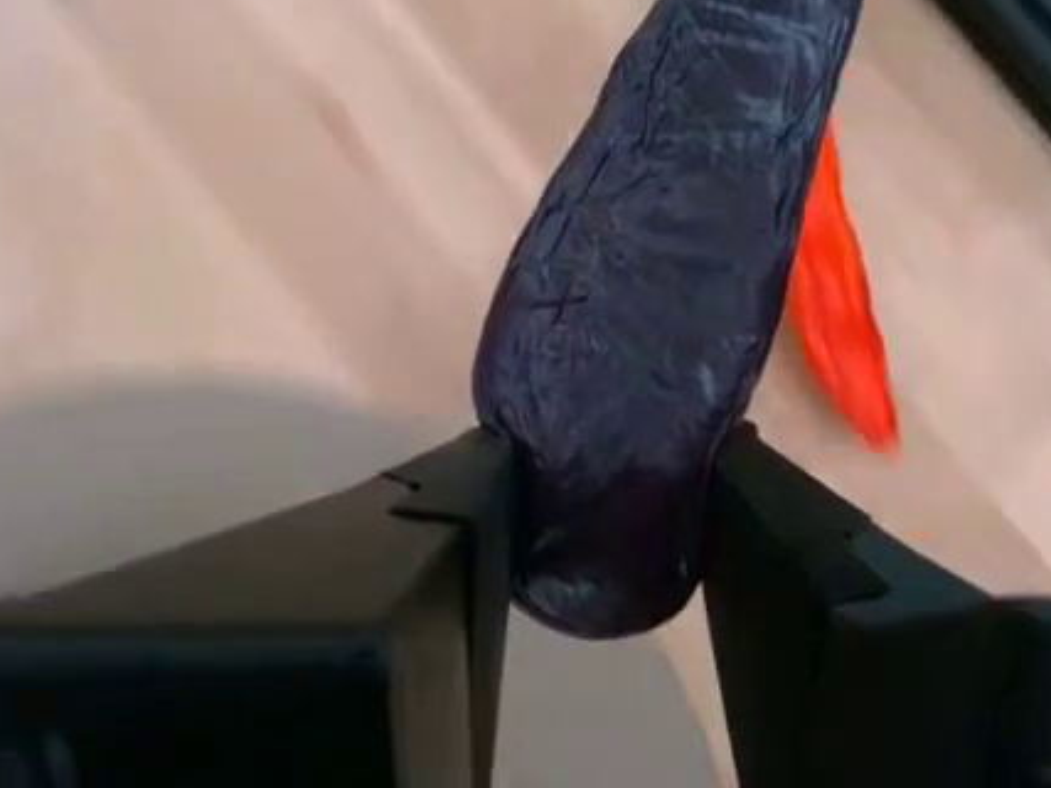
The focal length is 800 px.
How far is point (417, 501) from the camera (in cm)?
7.6
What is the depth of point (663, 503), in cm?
9.5
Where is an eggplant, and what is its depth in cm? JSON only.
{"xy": [641, 294], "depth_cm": 10.0}
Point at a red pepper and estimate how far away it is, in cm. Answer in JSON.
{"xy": [830, 299], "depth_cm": 24.3}
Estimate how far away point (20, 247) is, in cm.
26.8
